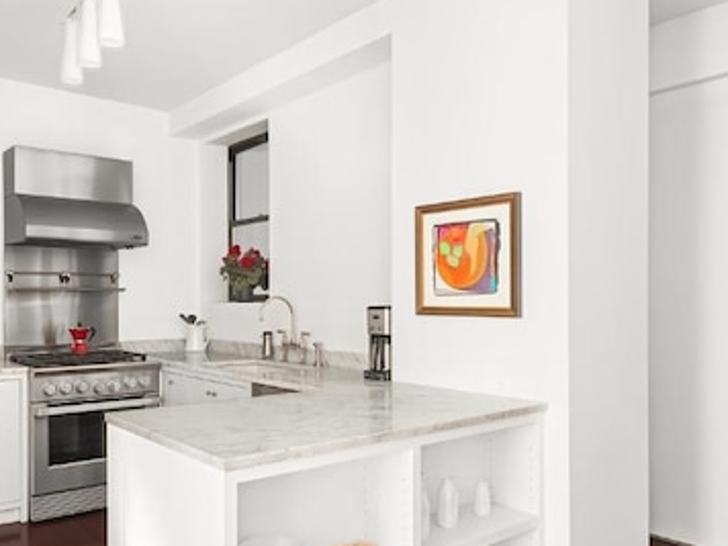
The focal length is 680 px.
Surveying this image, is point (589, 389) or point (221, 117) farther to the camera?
point (221, 117)

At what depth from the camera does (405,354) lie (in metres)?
3.15

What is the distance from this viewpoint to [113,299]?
4988 millimetres

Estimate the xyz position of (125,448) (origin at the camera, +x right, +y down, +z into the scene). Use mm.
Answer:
(-777, 575, 2186)

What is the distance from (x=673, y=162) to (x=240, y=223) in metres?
3.14

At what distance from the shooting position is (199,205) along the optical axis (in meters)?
5.43

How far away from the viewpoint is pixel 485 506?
2572 millimetres

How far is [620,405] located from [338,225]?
2065 millimetres

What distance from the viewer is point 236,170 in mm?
5600

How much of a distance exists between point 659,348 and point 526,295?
1.43m

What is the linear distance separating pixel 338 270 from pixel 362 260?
24 centimetres

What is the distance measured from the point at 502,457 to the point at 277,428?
1055 millimetres

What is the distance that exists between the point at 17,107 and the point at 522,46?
3.53 m

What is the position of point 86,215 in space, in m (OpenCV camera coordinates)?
(-1.82, -0.37, 4.48)

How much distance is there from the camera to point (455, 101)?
117 inches

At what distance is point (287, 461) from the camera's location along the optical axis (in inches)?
72.2

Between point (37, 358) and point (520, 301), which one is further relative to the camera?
point (37, 358)

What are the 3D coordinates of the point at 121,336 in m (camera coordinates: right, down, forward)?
(-1.80, 0.48, 5.02)

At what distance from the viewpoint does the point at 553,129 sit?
2.58 m

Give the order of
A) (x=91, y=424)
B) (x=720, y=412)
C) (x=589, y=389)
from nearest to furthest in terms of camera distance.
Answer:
1. (x=589, y=389)
2. (x=720, y=412)
3. (x=91, y=424)

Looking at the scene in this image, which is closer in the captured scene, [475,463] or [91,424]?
[475,463]

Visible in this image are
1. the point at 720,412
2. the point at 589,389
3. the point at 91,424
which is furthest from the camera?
the point at 91,424

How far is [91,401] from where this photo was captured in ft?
13.5
